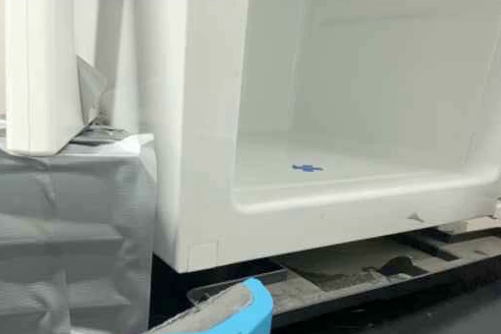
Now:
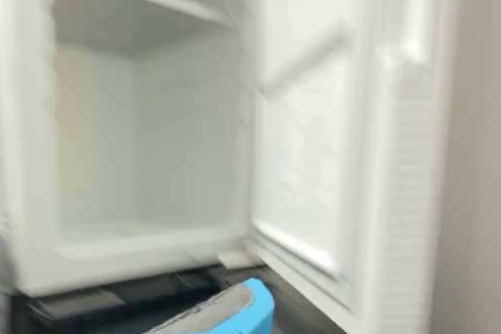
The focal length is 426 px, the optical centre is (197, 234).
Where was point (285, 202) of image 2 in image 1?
out of view
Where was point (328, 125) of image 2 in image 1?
out of view
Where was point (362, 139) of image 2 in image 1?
out of view
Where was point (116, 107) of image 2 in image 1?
out of view
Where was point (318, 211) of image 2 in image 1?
out of view
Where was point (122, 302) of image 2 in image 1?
[325, 294]
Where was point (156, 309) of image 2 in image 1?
[367, 304]
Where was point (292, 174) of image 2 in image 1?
out of view
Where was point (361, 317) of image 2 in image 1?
out of view
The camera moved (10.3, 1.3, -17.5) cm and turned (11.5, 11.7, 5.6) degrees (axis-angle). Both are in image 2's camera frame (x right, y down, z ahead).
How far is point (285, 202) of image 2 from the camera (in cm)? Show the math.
Same point in image 1: out of view, so can't triangulate
Depth by eye ~ 45.2 cm
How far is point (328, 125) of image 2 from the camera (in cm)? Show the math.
Same point in image 1: out of view, so can't triangulate
Depth by eye ~ 35.2 cm
